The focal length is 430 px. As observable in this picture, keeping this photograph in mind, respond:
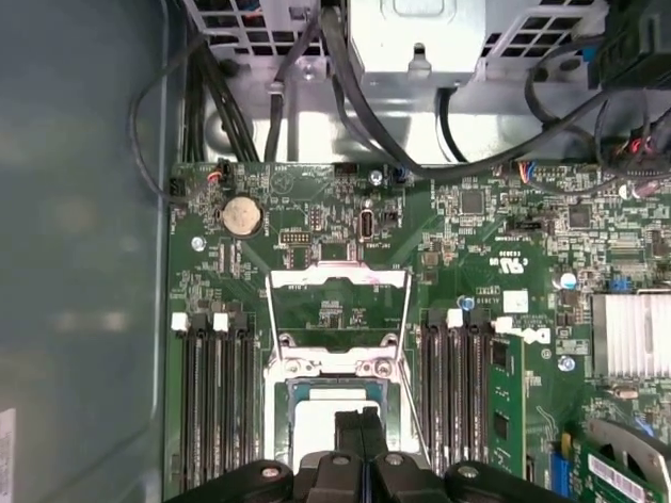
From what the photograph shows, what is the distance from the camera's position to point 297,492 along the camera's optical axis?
0.323ft

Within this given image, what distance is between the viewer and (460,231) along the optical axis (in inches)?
8.92

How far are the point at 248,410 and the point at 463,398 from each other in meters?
0.111

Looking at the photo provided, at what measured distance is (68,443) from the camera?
0.470 feet

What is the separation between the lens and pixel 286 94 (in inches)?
9.72

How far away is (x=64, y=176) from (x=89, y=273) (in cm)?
3.7

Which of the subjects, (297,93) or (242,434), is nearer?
(242,434)

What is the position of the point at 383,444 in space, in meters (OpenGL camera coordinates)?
(0.014, -0.057, -0.125)

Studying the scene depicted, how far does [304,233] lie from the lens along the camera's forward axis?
0.226 metres

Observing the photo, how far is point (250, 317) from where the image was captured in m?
0.222

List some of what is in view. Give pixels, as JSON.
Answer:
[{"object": "cpu cover", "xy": [336, 275]}]

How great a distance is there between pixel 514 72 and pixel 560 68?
1.09 inches

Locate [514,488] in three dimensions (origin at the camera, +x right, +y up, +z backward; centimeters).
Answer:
(4.1, -5.4, -9.5)

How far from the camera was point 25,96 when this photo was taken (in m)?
0.122

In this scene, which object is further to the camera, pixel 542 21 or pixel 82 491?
pixel 542 21

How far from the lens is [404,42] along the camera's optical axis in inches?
5.85

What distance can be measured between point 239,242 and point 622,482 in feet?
0.662

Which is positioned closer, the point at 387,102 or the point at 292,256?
the point at 292,256
